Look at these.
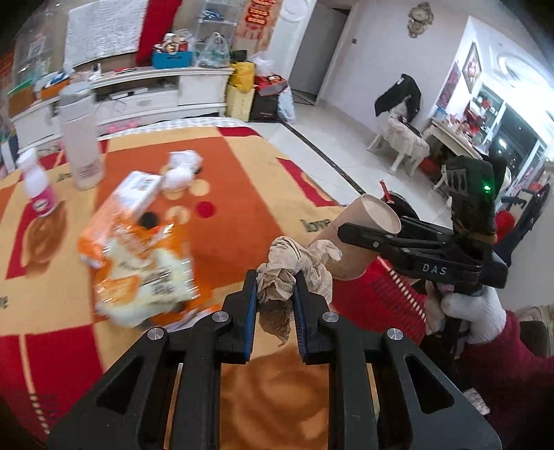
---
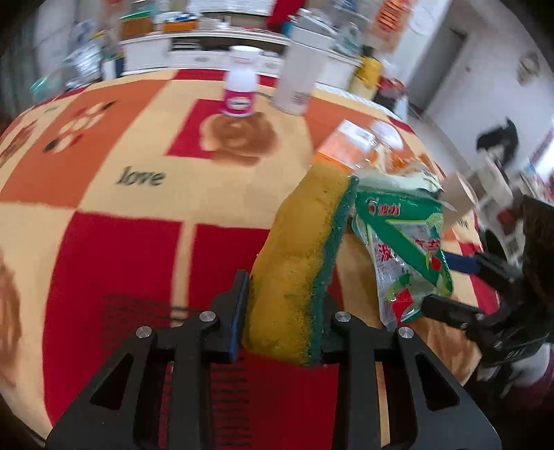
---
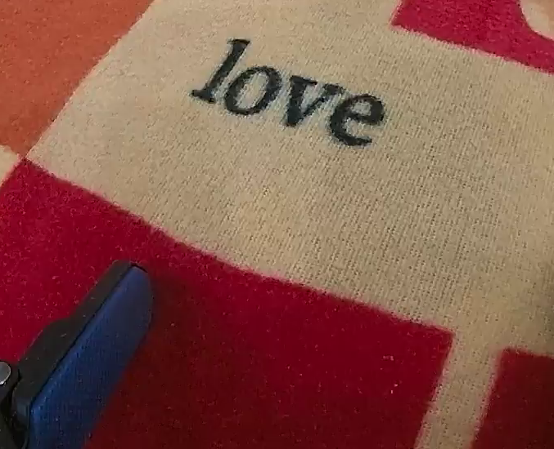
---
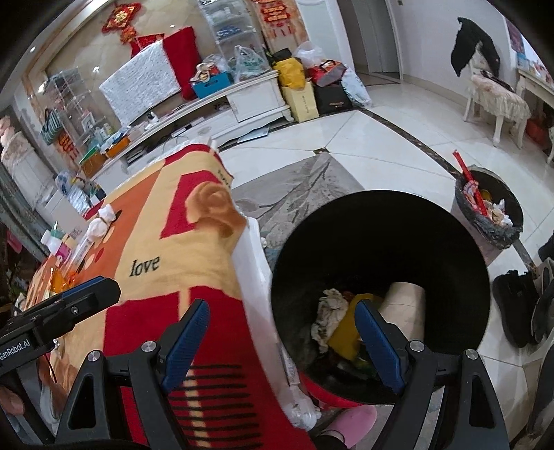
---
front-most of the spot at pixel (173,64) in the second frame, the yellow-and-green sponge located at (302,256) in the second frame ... yellow-and-green sponge located at (302,256) in the second frame
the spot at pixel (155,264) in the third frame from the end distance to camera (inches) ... 6.0
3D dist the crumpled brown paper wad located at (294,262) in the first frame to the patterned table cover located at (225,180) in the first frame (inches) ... 10.1
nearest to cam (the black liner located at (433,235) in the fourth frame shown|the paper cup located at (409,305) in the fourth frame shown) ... black liner
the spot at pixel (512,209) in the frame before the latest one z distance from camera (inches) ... 4.5
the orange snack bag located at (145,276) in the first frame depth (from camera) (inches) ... 6.1
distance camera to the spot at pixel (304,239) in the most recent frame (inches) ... 8.6
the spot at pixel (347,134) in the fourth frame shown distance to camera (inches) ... 48.9
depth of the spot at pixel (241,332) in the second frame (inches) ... 3.1
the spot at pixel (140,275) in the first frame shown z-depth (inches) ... 6.1
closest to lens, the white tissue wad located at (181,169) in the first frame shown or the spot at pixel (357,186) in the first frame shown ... white tissue wad located at (181,169) in the first frame shown
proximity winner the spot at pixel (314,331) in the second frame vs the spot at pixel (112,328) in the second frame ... spot at pixel (314,331) in the second frame
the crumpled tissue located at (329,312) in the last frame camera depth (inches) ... 11.2
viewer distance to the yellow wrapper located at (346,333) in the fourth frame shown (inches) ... 10.6
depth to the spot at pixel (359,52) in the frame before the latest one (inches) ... 5.6
